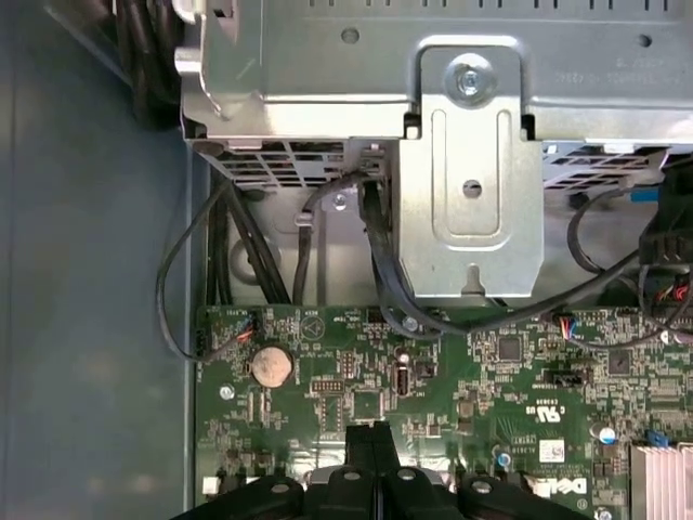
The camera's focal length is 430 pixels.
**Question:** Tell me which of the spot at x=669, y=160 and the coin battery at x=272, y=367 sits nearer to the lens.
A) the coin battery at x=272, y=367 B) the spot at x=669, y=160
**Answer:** B)

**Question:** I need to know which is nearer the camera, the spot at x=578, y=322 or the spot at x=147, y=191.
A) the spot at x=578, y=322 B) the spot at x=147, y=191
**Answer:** B)

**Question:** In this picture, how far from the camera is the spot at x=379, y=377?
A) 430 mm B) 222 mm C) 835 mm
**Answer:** B)

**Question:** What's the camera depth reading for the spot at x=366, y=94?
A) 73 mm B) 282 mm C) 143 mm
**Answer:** C)

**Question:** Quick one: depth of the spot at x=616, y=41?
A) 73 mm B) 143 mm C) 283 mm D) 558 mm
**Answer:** B)

